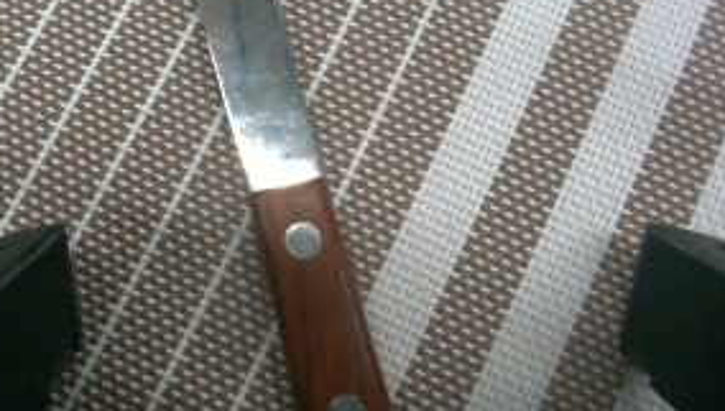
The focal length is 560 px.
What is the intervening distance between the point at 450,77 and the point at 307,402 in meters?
0.061

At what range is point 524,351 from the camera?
97 millimetres

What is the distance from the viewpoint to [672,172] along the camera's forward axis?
0.105 metres

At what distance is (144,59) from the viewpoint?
0.319 feet

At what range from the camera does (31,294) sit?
0.067 meters

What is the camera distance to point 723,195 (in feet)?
0.347

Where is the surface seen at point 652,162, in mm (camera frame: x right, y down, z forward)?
(51, -8, 105)

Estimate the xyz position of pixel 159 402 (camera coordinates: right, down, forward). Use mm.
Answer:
(-34, 33, 89)

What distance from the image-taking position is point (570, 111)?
105 mm

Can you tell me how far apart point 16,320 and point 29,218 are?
0.110ft

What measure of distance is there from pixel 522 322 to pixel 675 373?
0.079 ft

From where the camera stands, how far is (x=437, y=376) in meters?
0.095

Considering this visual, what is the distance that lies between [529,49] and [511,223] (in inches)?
1.27

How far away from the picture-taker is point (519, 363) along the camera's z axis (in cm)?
9.7

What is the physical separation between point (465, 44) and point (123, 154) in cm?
6.5

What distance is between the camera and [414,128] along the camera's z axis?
10.1cm

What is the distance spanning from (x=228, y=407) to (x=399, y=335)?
3.1 centimetres

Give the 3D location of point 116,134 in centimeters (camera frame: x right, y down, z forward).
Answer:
(-4.4, -1.3, 9.5)
